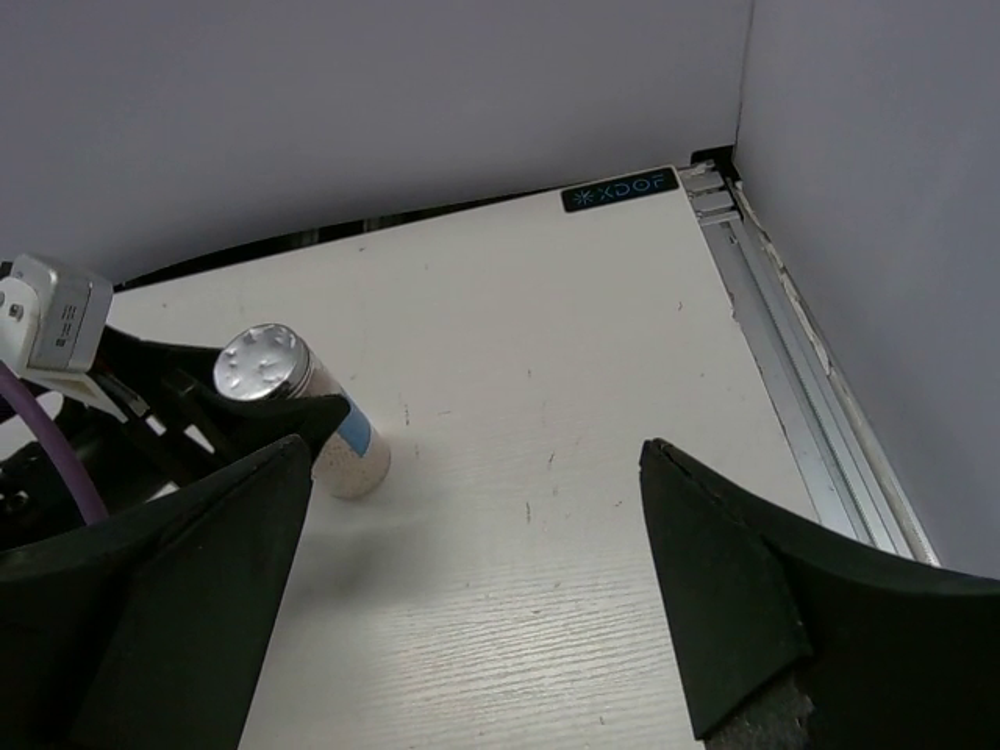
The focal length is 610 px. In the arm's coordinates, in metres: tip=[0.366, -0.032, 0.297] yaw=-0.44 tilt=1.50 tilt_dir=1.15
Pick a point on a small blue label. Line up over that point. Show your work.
Small blue label: at (355, 433)
Going straight down, the gripper lands at: (587, 668)
Gap right in the image ≈ -0.144 m
Gap up in the image ≈ 0.142 m
Image right, in the arm's axes = (cos(yaw), sin(yaw)) = (cos(-0.44), sin(-0.44)) = (0.905, -0.426)
Image up, in the arm's axes = (-sin(yaw), cos(yaw)) = (0.426, 0.905)
Move = gap right * image right + gap up * image up = -0.144 * (0.905, -0.426) + 0.142 * (0.426, 0.905) = (-0.070, 0.190) m
New position = tip + move = (0.366, -0.032) + (-0.070, 0.190) = (0.296, 0.158) m
Length of the move = sqrt((-0.070)^2 + 0.190^2) = 0.202 m
Already lined up (within 0.02 m)? 0.202 >= 0.02, so no
